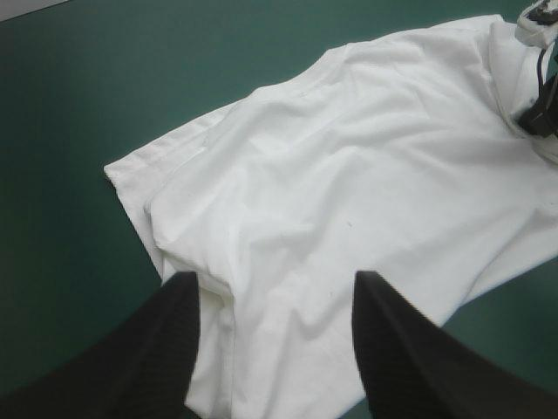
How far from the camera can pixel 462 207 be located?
46.1cm

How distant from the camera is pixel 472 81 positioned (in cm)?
53.4

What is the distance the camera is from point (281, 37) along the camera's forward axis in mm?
542

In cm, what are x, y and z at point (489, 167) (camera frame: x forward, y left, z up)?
(48.6, -23.9, 2.3)

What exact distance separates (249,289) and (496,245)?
0.258m

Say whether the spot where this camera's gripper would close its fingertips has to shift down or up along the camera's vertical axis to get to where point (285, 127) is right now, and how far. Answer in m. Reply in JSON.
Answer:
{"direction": "up", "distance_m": 0.101}

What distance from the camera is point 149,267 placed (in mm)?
409

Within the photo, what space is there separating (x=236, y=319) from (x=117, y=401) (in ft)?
1.019

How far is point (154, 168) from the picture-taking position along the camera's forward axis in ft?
1.460

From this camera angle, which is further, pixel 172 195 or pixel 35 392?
pixel 172 195

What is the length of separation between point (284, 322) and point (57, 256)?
221 mm

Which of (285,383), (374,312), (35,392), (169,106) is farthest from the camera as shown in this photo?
(169,106)

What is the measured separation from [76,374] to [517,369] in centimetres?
43.5

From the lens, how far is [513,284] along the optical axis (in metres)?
0.431

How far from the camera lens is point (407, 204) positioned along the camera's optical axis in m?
0.457

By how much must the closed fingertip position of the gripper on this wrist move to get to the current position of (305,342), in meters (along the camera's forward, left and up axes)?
(0.266, -0.025, -0.106)

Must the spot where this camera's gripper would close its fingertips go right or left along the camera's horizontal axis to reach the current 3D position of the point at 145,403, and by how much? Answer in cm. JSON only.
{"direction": "left", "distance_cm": 2.4}

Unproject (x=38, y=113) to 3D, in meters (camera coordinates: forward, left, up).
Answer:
(0.469, 0.255, 0.080)

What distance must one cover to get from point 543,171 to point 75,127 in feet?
1.700

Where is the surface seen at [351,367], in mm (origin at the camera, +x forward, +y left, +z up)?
(382, -67, -157)

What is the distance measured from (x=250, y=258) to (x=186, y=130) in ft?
0.541

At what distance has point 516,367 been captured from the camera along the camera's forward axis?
0.398m

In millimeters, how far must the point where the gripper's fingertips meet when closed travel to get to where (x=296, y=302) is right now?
286

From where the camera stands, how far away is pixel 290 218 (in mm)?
434

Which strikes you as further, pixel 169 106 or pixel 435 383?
pixel 169 106

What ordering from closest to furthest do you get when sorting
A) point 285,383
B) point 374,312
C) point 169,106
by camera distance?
point 374,312 → point 285,383 → point 169,106

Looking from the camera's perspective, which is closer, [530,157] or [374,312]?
[374,312]
